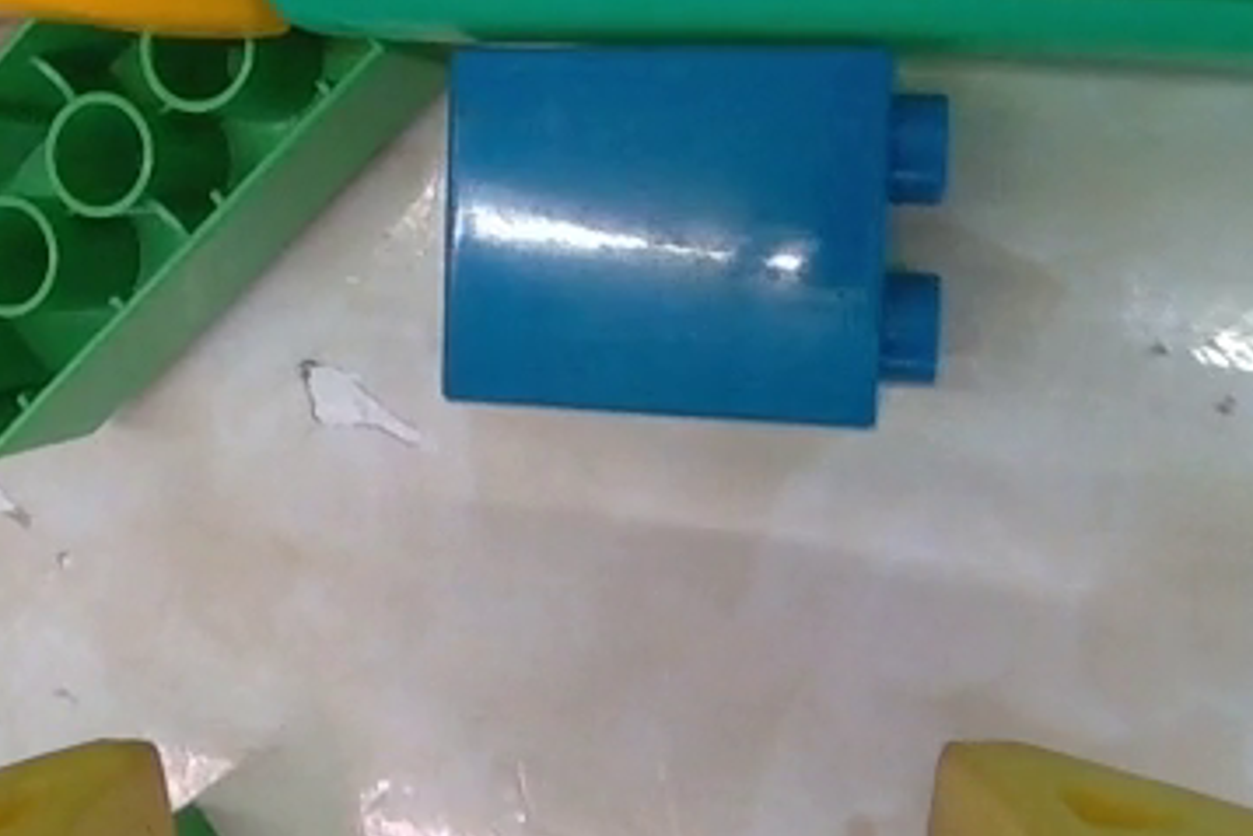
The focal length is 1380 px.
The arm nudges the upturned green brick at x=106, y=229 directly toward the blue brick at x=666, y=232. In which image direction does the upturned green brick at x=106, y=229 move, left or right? right
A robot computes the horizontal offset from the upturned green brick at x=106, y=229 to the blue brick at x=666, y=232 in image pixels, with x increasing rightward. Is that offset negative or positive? positive
